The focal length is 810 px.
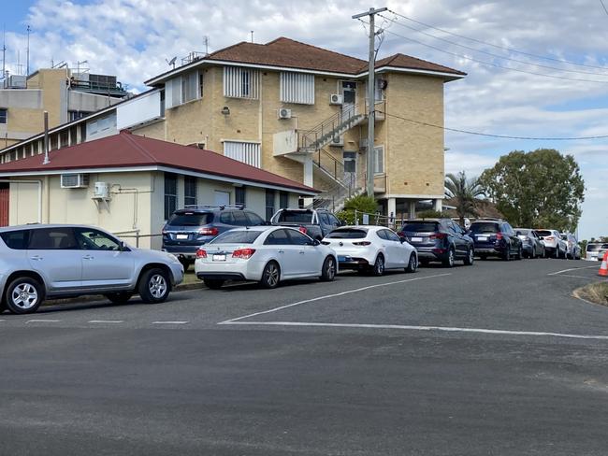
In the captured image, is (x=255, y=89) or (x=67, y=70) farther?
(x=67, y=70)

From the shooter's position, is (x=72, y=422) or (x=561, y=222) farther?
(x=561, y=222)

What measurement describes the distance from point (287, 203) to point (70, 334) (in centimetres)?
2405

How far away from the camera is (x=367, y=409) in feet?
24.0

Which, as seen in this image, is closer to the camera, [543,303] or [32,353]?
[32,353]

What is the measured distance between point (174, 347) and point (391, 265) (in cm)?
1448

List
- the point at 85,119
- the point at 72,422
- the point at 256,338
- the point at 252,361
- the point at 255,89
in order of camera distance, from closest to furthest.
1. the point at 72,422
2. the point at 252,361
3. the point at 256,338
4. the point at 255,89
5. the point at 85,119

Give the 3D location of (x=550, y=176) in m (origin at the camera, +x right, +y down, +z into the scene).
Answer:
(21.42, -4.51, 70.62)

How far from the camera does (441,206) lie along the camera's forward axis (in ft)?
158

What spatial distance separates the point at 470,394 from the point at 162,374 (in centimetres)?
336

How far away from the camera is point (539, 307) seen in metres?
15.6

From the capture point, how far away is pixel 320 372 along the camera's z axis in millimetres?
9039

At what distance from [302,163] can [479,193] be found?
836 inches

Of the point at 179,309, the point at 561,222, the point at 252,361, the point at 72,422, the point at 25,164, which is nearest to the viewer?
the point at 72,422

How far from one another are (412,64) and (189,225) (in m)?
26.8

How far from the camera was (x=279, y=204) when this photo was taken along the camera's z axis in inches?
1379

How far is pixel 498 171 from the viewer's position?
235 ft

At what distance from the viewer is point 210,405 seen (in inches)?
294

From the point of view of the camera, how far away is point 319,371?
29.8 feet

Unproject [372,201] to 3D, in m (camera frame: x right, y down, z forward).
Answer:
(3.26, -1.26, 38.50)

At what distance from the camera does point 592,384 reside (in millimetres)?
8555

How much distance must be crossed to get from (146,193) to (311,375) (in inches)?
734

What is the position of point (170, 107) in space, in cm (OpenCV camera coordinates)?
(-747, -673, 4553)
